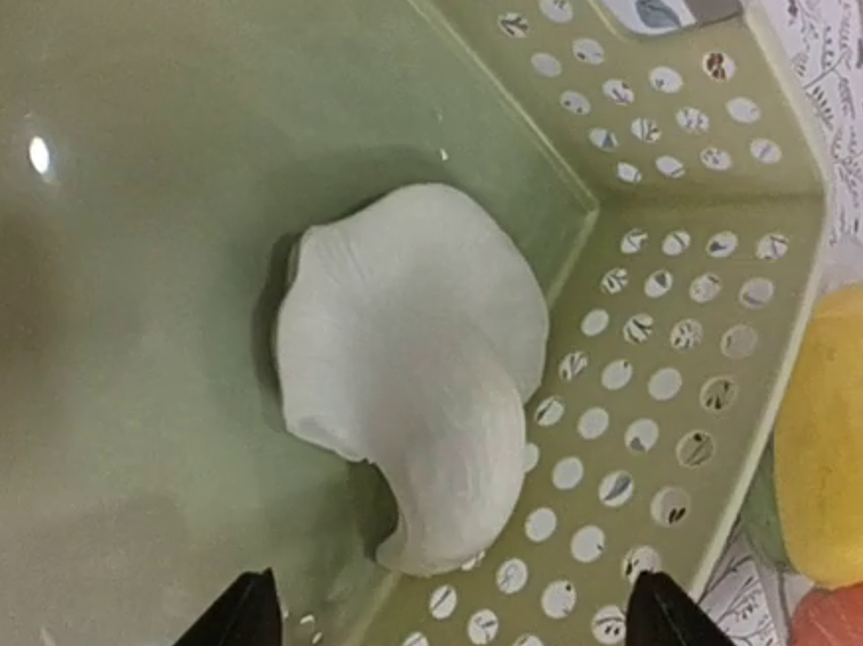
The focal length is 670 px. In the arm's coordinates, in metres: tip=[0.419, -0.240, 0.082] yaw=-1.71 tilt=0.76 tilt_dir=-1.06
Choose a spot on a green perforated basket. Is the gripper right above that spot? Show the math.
Green perforated basket: pixel (145, 36)
Where the gripper would land: (265, 476)
Gap right in the image ≈ -0.030 m
Gap up in the image ≈ 0.103 m
Image right, in the arm's axes = (cos(yaw), sin(yaw)) = (cos(-1.71), sin(-1.71)) = (-0.139, -0.990)
Image up, in the arm's axes = (-sin(yaw), cos(yaw)) = (0.990, -0.139)
Move = gap right * image right + gap up * image up = -0.030 * (-0.139, -0.990) + 0.103 * (0.990, -0.139) = (0.106, 0.015) m
Target = tip + move = (0.419, -0.240) + (0.106, 0.015) = (0.525, -0.225) m
Length of the move = sqrt(0.106^2 + 0.015^2) = 0.107 m
Lined up (within 0.02 m)? 0.107 >= 0.02, so no
